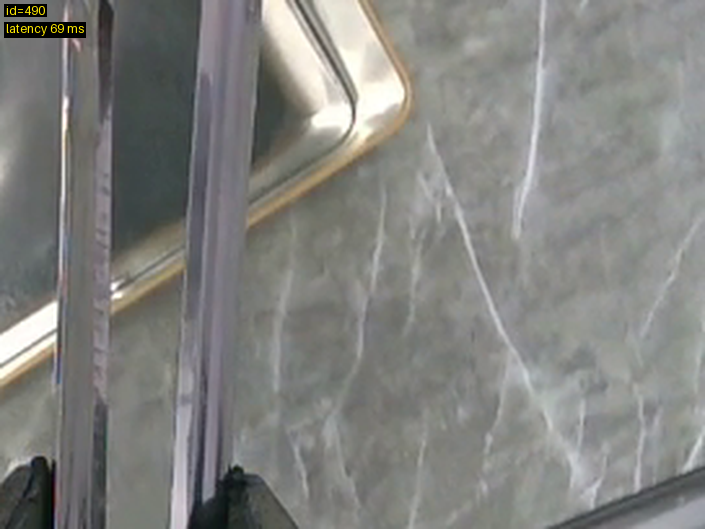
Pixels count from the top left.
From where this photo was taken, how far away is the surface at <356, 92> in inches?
around 12.7 inches
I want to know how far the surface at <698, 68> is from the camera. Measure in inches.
around 15.1 inches
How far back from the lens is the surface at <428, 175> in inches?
around 13.8 inches
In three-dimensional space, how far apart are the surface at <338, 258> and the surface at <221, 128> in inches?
around 7.5 inches
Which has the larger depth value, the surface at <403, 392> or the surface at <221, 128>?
the surface at <403, 392>
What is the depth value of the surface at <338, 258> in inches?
around 13.4 inches
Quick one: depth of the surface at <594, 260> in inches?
around 14.7 inches
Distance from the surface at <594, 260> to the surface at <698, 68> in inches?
around 3.0 inches
